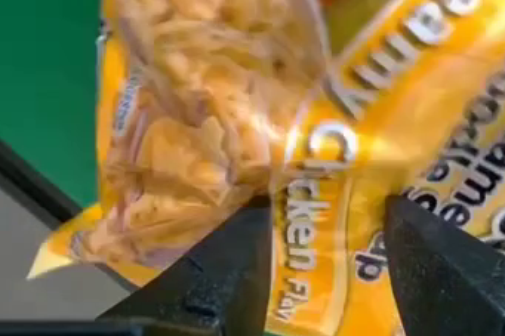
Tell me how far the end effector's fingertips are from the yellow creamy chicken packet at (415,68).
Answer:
43 mm
